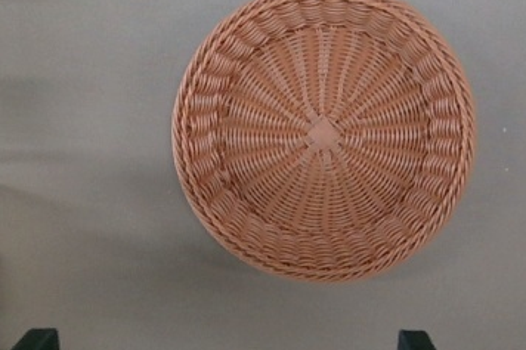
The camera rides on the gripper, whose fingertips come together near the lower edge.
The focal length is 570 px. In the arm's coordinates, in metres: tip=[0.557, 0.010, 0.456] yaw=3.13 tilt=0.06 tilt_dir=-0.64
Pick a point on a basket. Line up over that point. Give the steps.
Basket: at (324, 130)
Going straight down, the gripper lands at: (281, 148)
Gap right in the picture ~ 0.045 m
Gap up in the picture ~ 0.020 m
Picture right, in the arm's axes = (cos(yaw), sin(yaw)) = (cos(3.13), sin(3.13)) = (-1.000, 0.012)
Picture up, in the arm's axes = (-sin(yaw), cos(yaw)) = (-0.012, -1.000)
Move = gap right * picture right + gap up * picture up = 0.045 * (-1.000, 0.012) + 0.020 * (-0.012, -1.000) = (-0.045, -0.019) m
Target = tip + move = (0.557, 0.010) + (-0.045, -0.019) = (0.512, -0.009) m
Distance to move = sqrt((-0.045)**2 + (-0.019)**2) = 0.049 m
Lined up to begin with (within 0.02 m)? 0.049 >= 0.02, so no
